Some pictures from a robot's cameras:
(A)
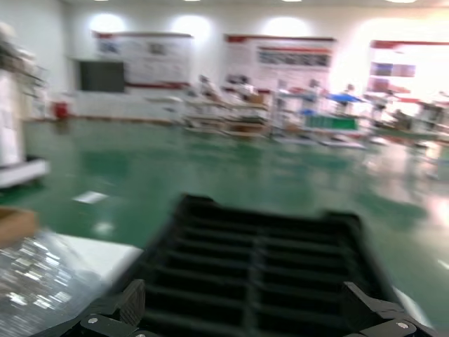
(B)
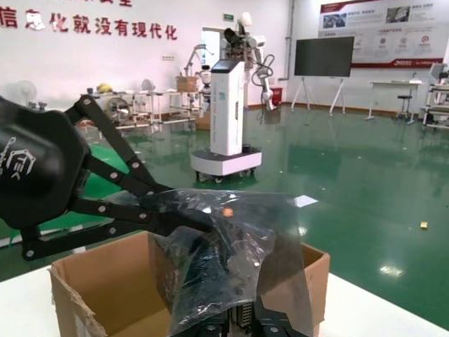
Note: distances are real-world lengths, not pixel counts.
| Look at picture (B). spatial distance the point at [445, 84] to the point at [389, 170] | 2.61 m. |
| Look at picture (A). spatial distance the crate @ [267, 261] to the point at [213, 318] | 0.13 m. |
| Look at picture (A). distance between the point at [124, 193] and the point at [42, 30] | 5.06 m. |
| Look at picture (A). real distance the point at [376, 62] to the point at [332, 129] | 1.79 m. |
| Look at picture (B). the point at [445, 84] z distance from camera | 5.07 m. |
